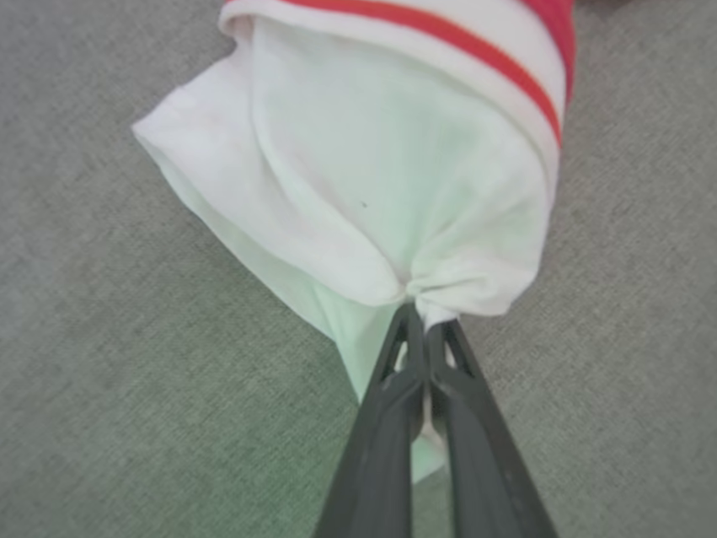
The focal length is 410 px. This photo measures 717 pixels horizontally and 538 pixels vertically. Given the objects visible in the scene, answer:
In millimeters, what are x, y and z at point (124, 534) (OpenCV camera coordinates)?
(-70, 79, 136)

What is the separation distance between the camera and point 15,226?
0.153 m

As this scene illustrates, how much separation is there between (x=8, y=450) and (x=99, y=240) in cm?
7.1

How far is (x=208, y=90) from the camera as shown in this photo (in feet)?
0.438

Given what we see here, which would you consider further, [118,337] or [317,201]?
[118,337]

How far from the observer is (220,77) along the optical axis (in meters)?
0.134

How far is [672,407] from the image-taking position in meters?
0.127

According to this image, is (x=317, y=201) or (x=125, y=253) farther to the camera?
(x=125, y=253)

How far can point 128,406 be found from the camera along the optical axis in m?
0.141

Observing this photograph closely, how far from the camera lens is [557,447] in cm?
12.9

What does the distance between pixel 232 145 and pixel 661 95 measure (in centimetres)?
15.0

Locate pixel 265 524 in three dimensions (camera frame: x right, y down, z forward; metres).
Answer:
(-0.027, 0.077, 0.131)

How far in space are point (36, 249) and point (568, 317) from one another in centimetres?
17.9

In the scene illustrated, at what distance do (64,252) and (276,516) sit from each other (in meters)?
0.110

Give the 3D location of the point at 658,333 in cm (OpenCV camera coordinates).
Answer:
(10.2, 2.3, 12.8)

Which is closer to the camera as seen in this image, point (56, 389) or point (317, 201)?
point (317, 201)

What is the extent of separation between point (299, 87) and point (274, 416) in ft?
0.321

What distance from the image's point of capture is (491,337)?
13.2 cm

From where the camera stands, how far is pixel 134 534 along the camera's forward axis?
13.5 cm

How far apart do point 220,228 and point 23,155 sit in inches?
3.02

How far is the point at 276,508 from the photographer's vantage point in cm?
13.2
